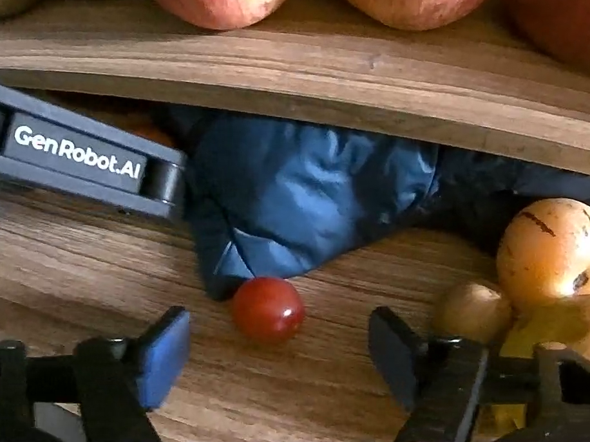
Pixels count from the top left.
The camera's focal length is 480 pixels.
Prompt: If the pale round fruit at 557,250 and the red cherry tomato at 267,308 were packed in a box in reverse order from how the photo shows them, which side would the red cherry tomato at 267,308 be on, left or right?
Response: right

Prompt: From the camera's view, which of left or right makes the statement 'the pale round fruit at 557,250 lies to the ___ of the red cherry tomato at 267,308' true?
Response: right

